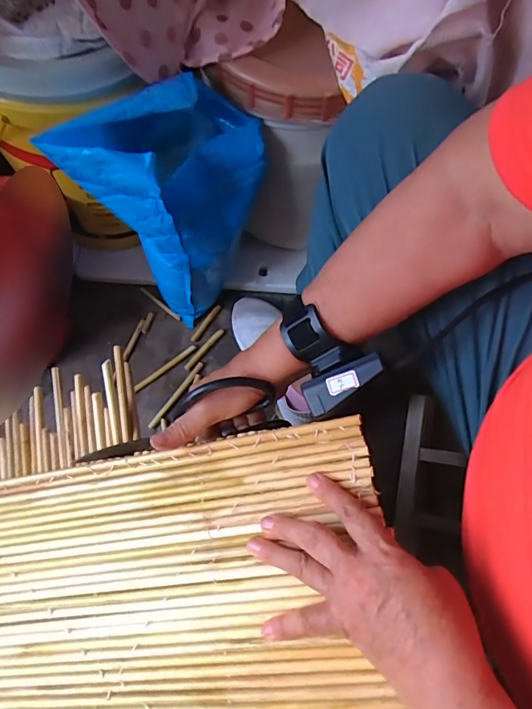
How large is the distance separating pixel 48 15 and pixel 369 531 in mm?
542

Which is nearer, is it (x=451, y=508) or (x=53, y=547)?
(x=53, y=547)

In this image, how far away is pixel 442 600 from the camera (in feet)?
0.86

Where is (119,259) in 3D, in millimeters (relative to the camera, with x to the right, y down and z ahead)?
(-270, -176, 809)

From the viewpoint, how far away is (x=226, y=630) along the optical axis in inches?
13.26

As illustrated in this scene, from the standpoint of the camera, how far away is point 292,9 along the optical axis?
436 millimetres

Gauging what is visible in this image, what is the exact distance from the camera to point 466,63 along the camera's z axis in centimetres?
40.6

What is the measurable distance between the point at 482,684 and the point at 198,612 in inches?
8.06

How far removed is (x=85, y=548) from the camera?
1.288ft

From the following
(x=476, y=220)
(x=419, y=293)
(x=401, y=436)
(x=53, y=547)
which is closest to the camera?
(x=476, y=220)

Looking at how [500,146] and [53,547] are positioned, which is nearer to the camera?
[500,146]

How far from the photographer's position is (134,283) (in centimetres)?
80.3

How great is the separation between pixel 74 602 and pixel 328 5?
60.2cm

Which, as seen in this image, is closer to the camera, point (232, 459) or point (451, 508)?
point (232, 459)

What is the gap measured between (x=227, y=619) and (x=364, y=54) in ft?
1.69

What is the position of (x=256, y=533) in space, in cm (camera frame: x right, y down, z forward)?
(-0.7, 14.3, 34.8)

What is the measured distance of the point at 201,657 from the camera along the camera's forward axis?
338 mm

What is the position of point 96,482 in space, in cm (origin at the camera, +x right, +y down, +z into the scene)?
(-15.6, 11.8, 40.3)

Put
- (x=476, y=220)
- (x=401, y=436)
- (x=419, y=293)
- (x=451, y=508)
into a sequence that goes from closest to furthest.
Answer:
1. (x=476, y=220)
2. (x=419, y=293)
3. (x=451, y=508)
4. (x=401, y=436)

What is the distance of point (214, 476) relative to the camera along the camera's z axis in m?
0.37

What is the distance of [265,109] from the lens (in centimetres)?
49.1

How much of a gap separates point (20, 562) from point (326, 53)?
22.92 inches

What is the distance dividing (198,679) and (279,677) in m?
0.07
